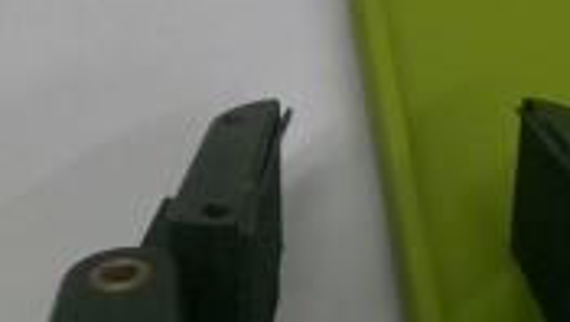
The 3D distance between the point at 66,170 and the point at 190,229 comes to 0.058 m.
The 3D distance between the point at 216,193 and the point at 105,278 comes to 0.014 m.
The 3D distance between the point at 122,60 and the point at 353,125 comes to 0.043 m.
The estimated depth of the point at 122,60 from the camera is 0.127 m.
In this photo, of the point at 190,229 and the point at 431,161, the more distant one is the point at 431,161.
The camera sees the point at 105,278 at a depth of 0.068 m.
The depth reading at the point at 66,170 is 0.120 m.
